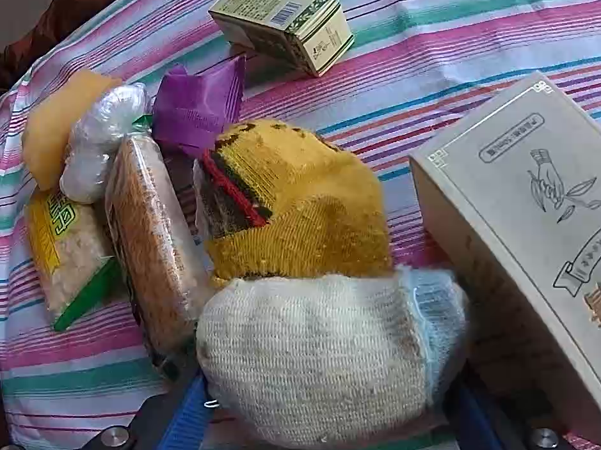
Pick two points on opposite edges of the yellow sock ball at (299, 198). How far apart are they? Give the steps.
Physical span ≈ 6.0 cm
Endpoints: (202, 206), (382, 192)
Apparent span = sqrt((382 - 202)^2 + (206 - 192)^2) = 181 px
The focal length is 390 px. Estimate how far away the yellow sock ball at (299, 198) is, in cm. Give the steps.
Depth = focal length * physical span / apparent span = 390 * 6.0 / 181 = 12.9 cm
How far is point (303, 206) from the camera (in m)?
0.118
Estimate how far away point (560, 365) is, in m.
0.080
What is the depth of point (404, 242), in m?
0.143
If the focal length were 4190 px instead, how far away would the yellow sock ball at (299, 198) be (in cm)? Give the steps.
Depth = focal length * physical span / apparent span = 4190 * 6.0 / 181 = 138.9 cm
